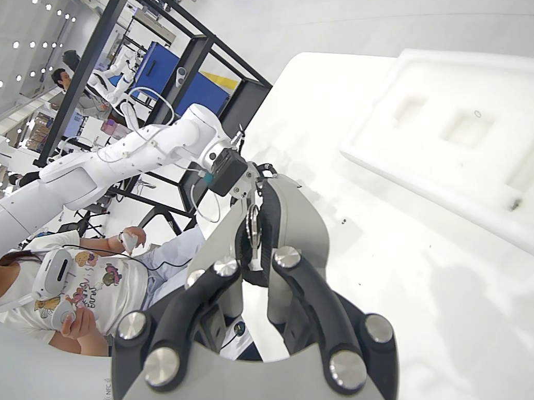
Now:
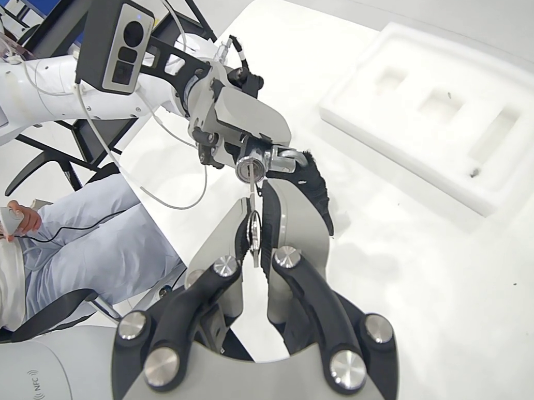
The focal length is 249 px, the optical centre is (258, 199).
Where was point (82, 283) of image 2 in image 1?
hidden
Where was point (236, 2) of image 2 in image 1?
[303, 51]
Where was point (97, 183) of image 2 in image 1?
[190, 230]
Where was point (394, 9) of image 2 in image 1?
[462, 10]
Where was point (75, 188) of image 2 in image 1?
[177, 234]
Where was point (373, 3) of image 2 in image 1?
[437, 12]
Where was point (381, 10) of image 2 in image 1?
[448, 16]
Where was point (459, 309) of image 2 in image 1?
[507, 380]
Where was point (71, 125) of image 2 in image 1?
[177, 183]
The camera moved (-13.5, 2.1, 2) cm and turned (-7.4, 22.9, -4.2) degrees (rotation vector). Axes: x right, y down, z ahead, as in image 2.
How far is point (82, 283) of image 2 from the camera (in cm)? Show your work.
Match in image 1: hidden, so can't triangulate
Depth by eye: about 65.1 cm
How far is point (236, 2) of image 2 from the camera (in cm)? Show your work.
Match in image 1: (303, 51)
Lens distortion: too large to triangulate
Depth by eye: about 168.2 cm
